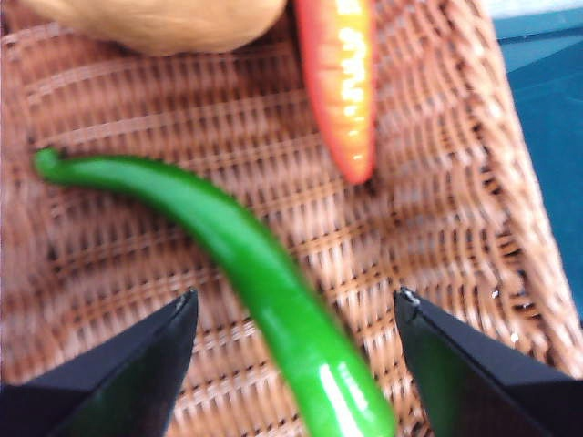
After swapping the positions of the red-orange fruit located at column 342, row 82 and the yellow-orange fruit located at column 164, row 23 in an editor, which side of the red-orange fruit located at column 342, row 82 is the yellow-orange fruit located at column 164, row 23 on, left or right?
right
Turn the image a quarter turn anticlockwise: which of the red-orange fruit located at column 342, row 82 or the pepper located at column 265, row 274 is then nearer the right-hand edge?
the pepper
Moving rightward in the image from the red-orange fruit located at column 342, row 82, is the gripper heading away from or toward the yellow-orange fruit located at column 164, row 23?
away from
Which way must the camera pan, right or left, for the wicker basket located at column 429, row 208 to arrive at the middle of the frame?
right
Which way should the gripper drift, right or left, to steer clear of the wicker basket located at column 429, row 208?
left
